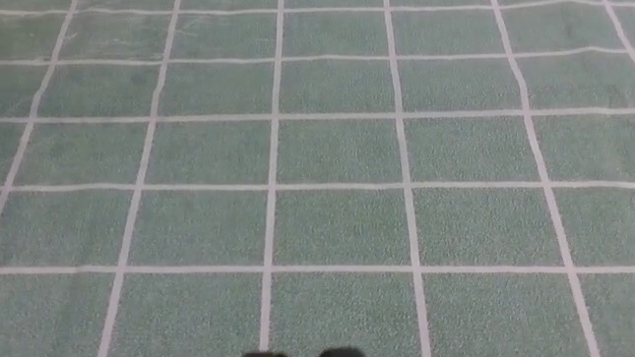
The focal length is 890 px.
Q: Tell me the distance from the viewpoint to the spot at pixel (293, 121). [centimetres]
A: Estimated at 34.6 cm.
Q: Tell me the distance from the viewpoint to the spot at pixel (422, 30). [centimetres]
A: Estimated at 39.2 cm.
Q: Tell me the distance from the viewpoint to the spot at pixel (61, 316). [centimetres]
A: Estimated at 27.4 cm.
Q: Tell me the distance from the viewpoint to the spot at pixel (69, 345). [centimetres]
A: Estimated at 26.6 cm.
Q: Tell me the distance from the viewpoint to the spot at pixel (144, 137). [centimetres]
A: Estimated at 33.9 cm.
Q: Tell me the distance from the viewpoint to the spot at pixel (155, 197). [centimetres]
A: Estimated at 31.4 cm.
